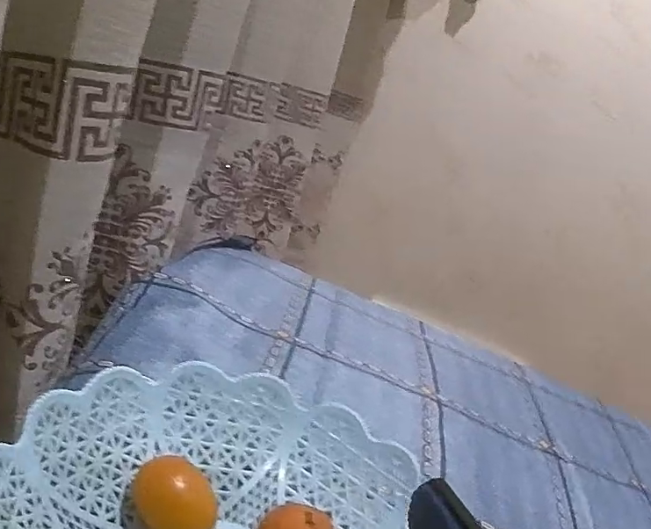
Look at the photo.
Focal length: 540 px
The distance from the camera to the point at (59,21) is 8.4 inches.
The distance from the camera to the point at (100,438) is 8.8 inches.
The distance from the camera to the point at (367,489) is 10.3 inches.
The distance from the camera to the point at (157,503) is 8.1 inches.
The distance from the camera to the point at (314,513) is 9.0 inches.
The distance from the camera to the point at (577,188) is 43.3 inches.
